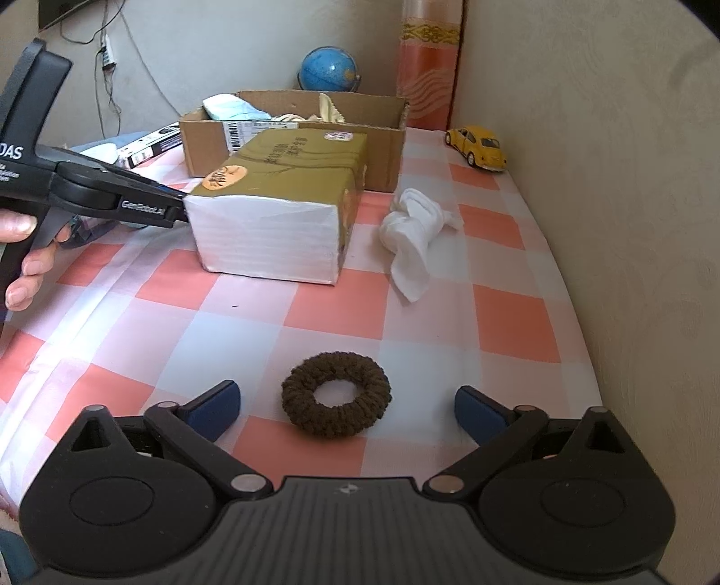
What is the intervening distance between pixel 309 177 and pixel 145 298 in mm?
135

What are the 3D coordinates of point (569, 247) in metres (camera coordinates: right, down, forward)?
(0.182, -0.051, 0.232)

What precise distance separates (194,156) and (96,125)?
5.439 feet

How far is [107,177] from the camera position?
5.42 inches

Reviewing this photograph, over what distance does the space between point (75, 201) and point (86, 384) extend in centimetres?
10.2

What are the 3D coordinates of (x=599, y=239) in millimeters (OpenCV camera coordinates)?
(180, -50, 189)

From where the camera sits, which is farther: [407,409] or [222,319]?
[222,319]

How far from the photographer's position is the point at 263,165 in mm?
197

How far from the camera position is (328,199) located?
0.561 feet

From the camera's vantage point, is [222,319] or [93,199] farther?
[222,319]

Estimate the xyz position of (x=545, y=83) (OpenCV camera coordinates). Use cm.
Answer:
(21.1, -24.2, 25.3)

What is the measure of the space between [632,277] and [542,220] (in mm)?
145

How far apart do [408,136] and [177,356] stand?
420 mm

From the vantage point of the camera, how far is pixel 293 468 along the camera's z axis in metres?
0.130

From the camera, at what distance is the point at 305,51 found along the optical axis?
98.9 cm

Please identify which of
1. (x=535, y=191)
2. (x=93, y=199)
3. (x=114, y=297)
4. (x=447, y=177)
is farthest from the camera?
(x=447, y=177)

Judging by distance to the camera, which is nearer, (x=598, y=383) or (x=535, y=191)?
(x=598, y=383)

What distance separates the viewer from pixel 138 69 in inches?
39.37

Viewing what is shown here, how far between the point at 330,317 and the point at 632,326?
0.185 m

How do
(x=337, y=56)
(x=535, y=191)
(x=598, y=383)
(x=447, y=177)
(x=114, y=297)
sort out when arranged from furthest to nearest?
(x=337, y=56)
(x=447, y=177)
(x=535, y=191)
(x=114, y=297)
(x=598, y=383)

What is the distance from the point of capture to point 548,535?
0.126 feet

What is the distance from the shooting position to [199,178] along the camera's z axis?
32.1 centimetres

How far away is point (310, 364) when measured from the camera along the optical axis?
15.5 cm
